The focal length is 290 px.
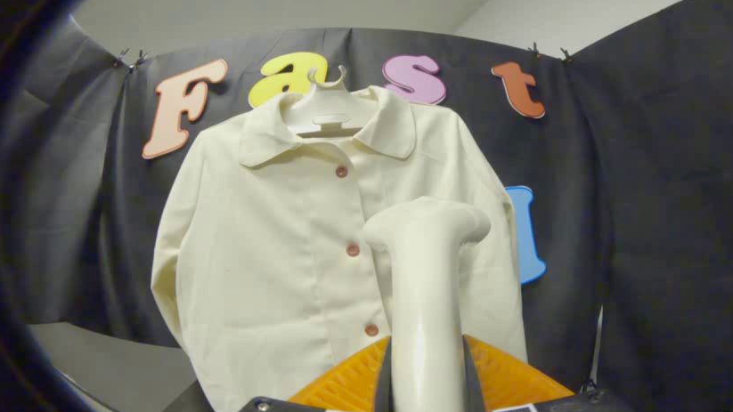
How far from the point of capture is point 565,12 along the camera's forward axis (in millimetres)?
1014

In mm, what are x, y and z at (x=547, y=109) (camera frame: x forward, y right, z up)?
(869, 641, 421)

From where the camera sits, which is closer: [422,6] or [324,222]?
[324,222]

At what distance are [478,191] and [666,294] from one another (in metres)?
0.73

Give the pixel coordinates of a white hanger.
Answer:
(324, 109)

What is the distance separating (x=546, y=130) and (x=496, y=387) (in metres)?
1.03

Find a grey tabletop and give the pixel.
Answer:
[112, 367]

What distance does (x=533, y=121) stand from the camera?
0.85 metres

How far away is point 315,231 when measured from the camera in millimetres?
318

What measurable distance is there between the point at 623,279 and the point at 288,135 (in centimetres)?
95.5

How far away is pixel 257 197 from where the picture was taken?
321 mm

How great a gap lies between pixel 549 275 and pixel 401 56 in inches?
36.08

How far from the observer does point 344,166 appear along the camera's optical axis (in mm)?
346

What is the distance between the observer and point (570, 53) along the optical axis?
3.334ft

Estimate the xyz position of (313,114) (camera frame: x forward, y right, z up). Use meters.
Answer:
(0.376, -0.077, 0.141)

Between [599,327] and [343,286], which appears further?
[599,327]

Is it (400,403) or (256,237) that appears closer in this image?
(400,403)

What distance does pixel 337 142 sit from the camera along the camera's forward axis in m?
0.35

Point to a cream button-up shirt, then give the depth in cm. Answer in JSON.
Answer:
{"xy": [272, 238], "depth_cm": 30.8}

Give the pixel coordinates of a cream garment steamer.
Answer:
(428, 292)

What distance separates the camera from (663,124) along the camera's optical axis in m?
0.51
